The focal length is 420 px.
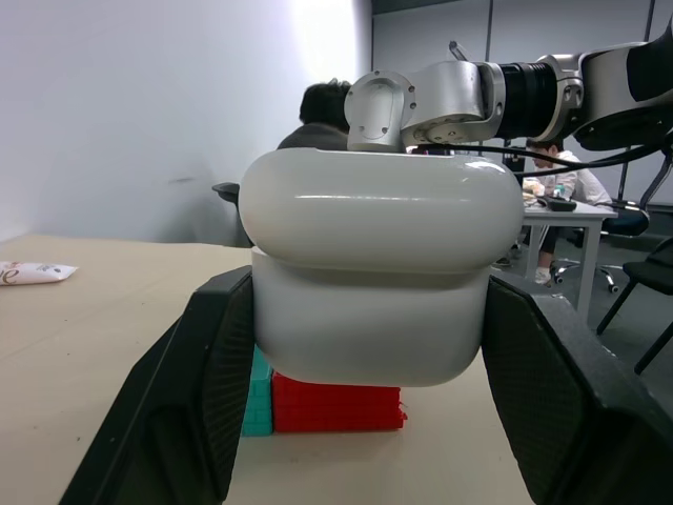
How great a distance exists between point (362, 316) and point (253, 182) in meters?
0.034

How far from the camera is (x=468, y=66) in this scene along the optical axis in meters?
0.318

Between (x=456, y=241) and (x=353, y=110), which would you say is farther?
(x=353, y=110)

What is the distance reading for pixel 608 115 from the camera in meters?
0.300

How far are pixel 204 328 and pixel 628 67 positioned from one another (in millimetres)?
351

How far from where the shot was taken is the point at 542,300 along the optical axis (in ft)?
0.242

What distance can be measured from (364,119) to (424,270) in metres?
0.287

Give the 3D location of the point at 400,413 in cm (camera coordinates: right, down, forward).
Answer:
(3.7, 8.9, 23.2)

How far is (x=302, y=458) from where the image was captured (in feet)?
0.703

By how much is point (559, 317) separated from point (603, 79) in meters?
0.318

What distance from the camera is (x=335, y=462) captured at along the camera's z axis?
211 millimetres

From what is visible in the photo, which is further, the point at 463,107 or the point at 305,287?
the point at 463,107

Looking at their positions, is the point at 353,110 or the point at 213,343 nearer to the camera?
the point at 213,343

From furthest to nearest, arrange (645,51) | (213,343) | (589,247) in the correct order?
(589,247)
(645,51)
(213,343)

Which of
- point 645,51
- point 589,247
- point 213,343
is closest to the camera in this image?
point 213,343

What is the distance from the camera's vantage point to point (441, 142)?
1.144 ft

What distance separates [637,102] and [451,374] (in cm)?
30.4

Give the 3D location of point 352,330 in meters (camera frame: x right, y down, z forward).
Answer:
(0.004, 0.015, 0.084)

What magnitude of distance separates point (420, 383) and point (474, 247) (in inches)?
1.28

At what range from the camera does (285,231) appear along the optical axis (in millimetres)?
76

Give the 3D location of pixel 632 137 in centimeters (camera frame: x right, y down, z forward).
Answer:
(23.1, -9.3, 31.2)

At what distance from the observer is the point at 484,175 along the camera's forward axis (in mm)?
77

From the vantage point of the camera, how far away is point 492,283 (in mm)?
85
